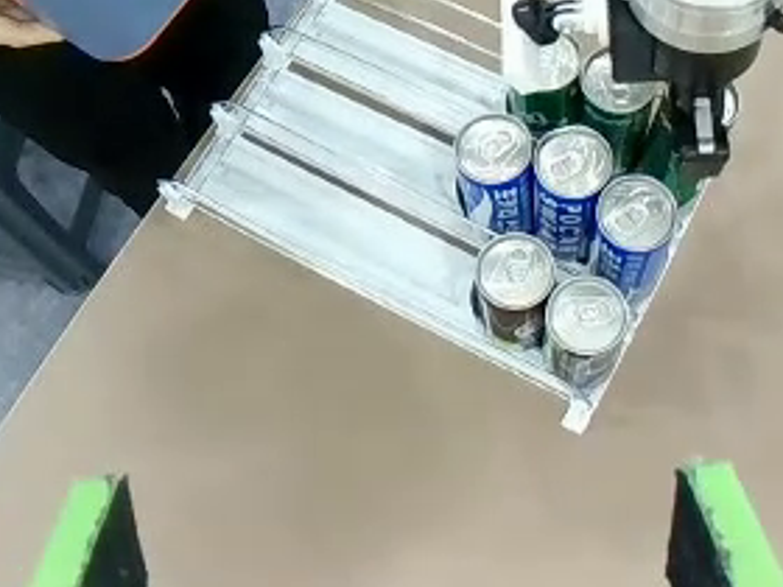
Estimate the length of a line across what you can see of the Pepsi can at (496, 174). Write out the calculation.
True span ~ 4.5 cm
Edge pixels: (460, 174), (529, 174)
Apparent span = 529 - 460 = 69 px
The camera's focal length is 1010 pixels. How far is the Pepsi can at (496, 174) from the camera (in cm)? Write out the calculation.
Distance = focal length * true span / apparent span = 1010 * 4.5 / 69 = 65.9 cm
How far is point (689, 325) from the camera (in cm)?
73.0
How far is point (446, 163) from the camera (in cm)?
79.8
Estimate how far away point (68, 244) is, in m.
1.664
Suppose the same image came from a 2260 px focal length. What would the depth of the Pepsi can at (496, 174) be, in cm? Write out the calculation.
Distance = focal length * true span / apparent span = 2260 * 4.5 / 69 = 147.4 cm
